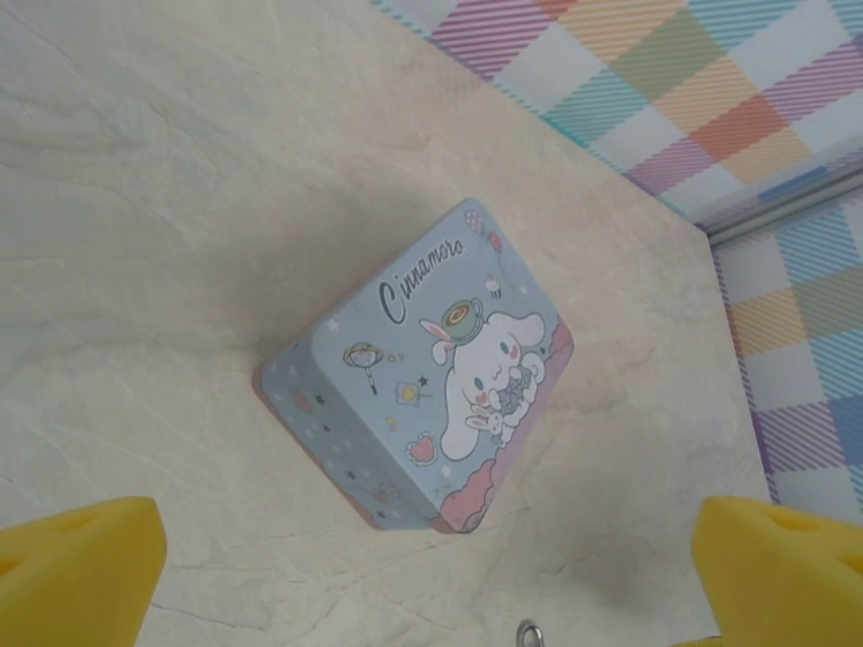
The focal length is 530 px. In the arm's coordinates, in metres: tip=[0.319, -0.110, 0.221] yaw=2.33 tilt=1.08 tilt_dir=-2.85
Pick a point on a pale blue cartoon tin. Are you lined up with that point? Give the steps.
Pale blue cartoon tin: pixel (414, 391)
Spot straight below the gripper: (135, 561)
Gap right in the picture ~ 0.096 m
Gap up in the picture ~ 0.079 m
Picture right, in the arm's axes = (cos(yaw), sin(yaw)) = (cos(2.33), sin(2.33)) = (-0.688, 0.725)
Picture up, in the arm's axes = (-sin(yaw), cos(yaw)) = (-0.725, -0.688)
Move = gap right * picture right + gap up * picture up = 0.096 * (-0.688, 0.725) + 0.079 * (-0.725, -0.688) = (-0.123, 0.015) m
Goal = tip + move = (0.319, -0.110) + (-0.123, 0.015) = (0.196, -0.095) m
Distance to move = sqrt((-0.123)**2 + 0.015**2) = 0.124 m
Lined up (within 0.02 m)? 0.124 >= 0.02, so no
